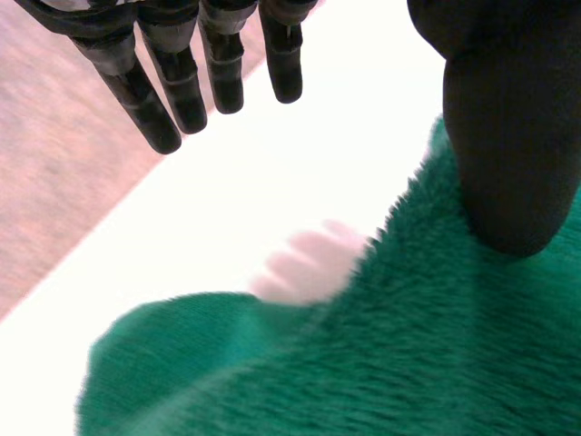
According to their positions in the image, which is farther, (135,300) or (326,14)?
(326,14)

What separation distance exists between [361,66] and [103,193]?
417mm

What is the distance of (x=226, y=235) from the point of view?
39.9 cm

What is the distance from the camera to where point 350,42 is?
0.51 metres

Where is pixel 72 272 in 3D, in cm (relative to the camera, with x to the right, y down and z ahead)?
(-30.2, 7.0, 48.7)

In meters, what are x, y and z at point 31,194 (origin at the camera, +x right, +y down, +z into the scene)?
(-0.356, -0.036, 0.483)

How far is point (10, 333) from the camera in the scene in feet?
1.52

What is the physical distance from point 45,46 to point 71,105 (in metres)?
0.07

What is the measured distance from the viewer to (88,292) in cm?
43.2

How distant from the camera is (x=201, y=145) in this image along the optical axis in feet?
1.76

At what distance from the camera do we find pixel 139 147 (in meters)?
0.55

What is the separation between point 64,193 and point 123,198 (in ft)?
0.26

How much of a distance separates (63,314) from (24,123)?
25.1 centimetres

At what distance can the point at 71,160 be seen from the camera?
49.8cm

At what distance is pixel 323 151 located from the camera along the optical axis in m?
0.42

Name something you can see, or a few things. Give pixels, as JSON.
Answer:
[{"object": "towel", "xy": [408, 362]}]
